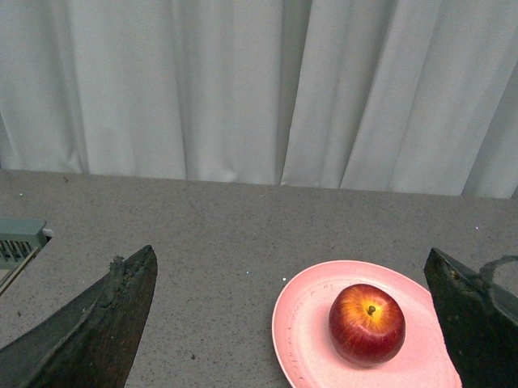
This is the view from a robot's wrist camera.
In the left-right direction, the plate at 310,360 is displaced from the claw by 4.9 centimeters to the right.
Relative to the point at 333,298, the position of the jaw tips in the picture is higher.
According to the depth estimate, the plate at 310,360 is 36.3 centimeters from the camera.
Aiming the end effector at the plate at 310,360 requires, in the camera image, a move down.
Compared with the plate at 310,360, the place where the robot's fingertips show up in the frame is higher.
